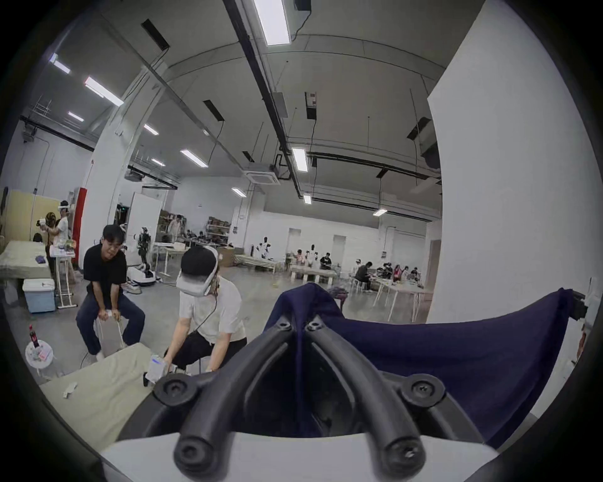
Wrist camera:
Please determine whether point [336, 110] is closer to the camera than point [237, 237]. yes
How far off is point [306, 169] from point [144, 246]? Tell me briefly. It's about 4.37 meters.
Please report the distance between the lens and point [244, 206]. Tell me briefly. It's roughly 9.02 meters from the lens.
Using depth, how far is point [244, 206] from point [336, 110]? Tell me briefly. Around 6.55 meters.
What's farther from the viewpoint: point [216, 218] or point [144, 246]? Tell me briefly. It's point [216, 218].
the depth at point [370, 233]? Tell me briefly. Its depth is about 8.54 meters.
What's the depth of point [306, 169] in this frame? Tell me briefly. 4.59 meters or so.
